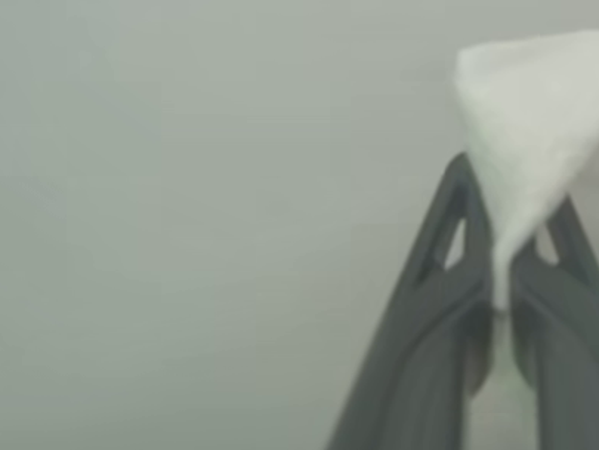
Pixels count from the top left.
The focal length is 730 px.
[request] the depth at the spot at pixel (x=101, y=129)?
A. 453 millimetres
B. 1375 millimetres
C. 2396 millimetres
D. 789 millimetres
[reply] A
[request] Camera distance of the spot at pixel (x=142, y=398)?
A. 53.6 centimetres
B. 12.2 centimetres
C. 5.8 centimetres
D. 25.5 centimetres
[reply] A
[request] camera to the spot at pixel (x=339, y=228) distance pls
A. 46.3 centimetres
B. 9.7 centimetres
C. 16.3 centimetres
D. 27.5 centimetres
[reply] A
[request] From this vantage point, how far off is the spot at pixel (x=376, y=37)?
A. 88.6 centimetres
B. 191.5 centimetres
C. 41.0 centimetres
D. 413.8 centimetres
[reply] C
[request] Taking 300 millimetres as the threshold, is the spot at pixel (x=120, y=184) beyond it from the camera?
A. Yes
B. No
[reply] A
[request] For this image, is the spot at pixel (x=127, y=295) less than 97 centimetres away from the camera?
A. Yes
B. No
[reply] A
